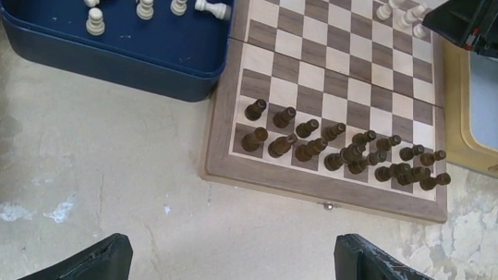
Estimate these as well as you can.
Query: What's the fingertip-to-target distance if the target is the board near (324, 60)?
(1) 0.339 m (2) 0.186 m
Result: 1
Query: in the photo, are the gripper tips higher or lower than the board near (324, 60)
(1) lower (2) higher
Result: 1
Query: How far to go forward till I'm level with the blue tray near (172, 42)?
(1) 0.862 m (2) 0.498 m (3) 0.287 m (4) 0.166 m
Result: 3
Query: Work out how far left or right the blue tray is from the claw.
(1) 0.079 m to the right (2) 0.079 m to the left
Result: 2
